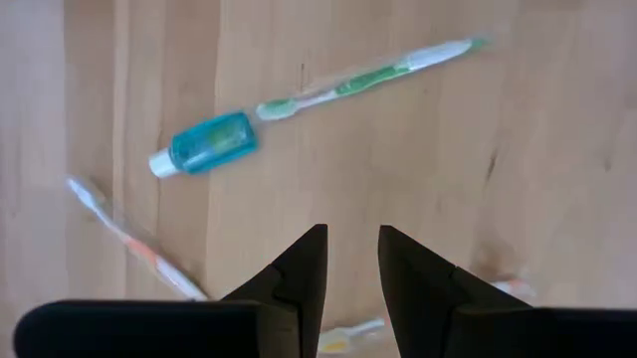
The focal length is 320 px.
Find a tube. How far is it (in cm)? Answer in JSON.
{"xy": [204, 144], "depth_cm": 26.3}
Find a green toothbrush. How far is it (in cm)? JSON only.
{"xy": [368, 77], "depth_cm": 25.7}
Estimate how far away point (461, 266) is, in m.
0.28
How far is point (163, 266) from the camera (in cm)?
30.0
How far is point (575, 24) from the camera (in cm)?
24.3
